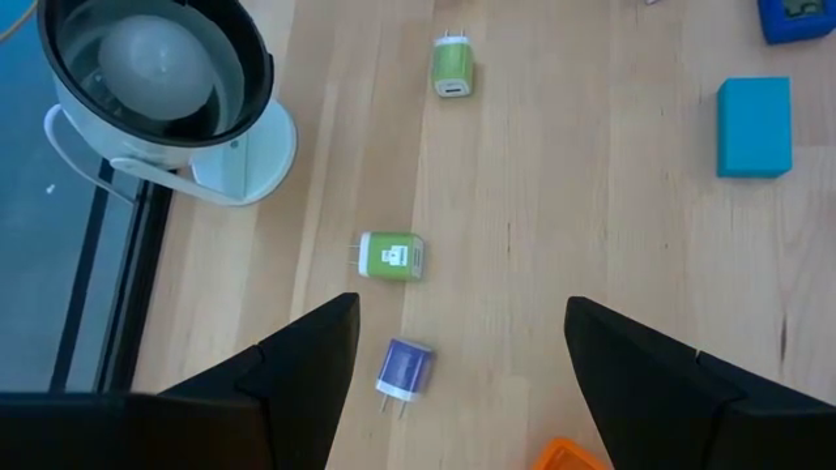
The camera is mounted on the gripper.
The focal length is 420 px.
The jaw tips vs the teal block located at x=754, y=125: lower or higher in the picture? Lower
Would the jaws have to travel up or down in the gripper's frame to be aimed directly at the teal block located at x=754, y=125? up
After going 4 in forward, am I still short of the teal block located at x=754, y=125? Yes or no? Yes
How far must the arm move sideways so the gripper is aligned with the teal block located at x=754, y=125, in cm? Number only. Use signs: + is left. -19.7
